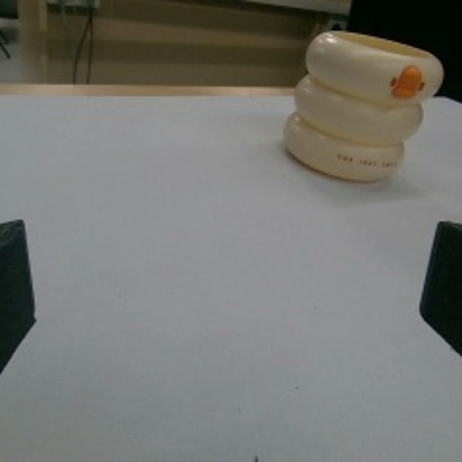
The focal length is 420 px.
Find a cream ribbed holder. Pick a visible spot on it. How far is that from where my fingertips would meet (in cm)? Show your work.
Where the fingertips would meet: at (218, 258), depth ≈ 11.4 cm
Cream ribbed holder: at (364, 87), depth ≈ 29.9 cm
Ahead = object depth − fingertip depth = 29.9 − 11.4 = 18.5 cm
Right of the fingertips ≈ 12.1 cm
Down from the fingertips ≈ -11.1 cm
Distance = √(ahead² + right² + down²) = √(18.5² + 12.1² + (-11.1)²) = 24.7 cm
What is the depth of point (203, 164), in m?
0.335
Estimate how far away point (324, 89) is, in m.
0.324
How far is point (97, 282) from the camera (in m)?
0.207
